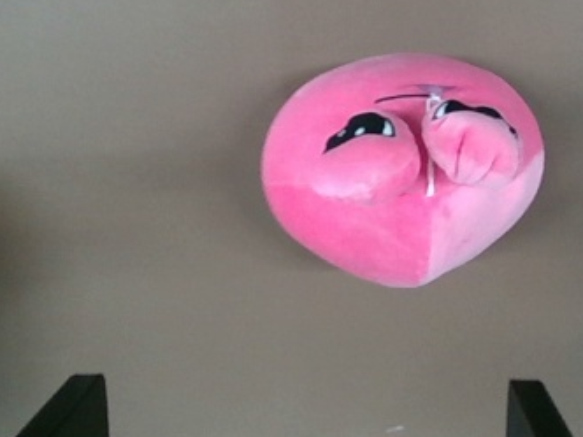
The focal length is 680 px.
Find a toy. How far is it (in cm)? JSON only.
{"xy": [403, 160], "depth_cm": 34.1}
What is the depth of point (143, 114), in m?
0.524
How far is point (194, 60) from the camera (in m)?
0.513
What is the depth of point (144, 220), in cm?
54.5
